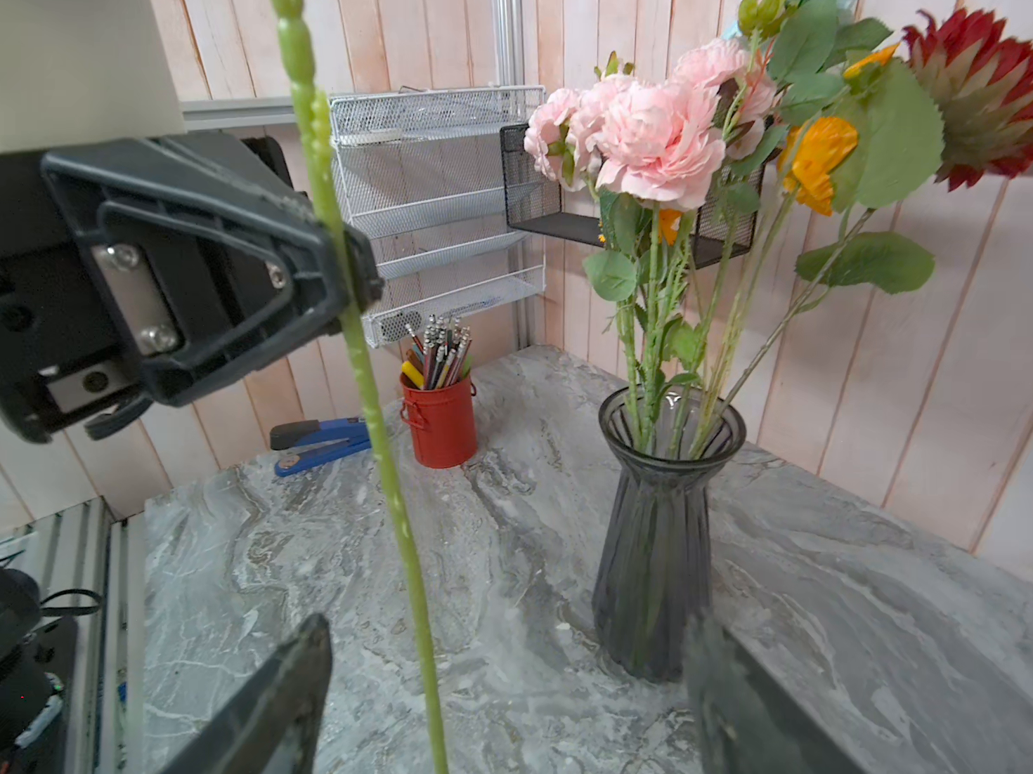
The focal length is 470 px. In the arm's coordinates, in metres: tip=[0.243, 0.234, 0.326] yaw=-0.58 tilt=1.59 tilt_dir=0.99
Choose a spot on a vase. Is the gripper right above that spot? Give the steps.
Vase: pixel (660, 540)
Going straight down, the gripper lands: below the picture
Offset right in the picture: about 0.096 m
Offset up in the picture: about 0.197 m
Picture right, in the arm's axes = (cos(yaw), sin(yaw)) = (cos(-0.58), sin(-0.58)) = (0.836, -0.548)
Picture up, in the arm's axes = (-sin(yaw), cos(yaw)) = (0.548, 0.836)
Move = offset right * picture right + offset up * picture up = 0.096 * (0.836, -0.548) + 0.197 * (0.548, 0.836) = (0.188, 0.112) m
New position = tip + move = (0.243, 0.234) + (0.188, 0.112) = (0.431, 0.346) m
Length of the move = sqrt(0.188^2 + 0.112^2) = 0.219 m
Lined up (within 0.02 m)? 0.219 >= 0.02, so no
